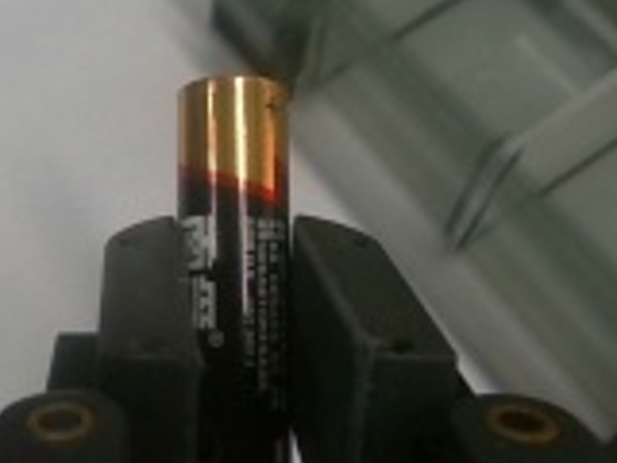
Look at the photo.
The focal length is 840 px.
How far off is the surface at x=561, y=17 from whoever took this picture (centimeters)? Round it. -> 20
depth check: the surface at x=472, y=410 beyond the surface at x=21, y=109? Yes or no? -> no
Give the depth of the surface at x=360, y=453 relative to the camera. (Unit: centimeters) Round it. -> 7
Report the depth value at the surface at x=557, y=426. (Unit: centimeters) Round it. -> 7
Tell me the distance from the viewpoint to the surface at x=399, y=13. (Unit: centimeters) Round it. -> 19
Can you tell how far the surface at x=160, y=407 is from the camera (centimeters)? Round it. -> 7
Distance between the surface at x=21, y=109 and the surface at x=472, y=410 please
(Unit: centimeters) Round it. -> 15
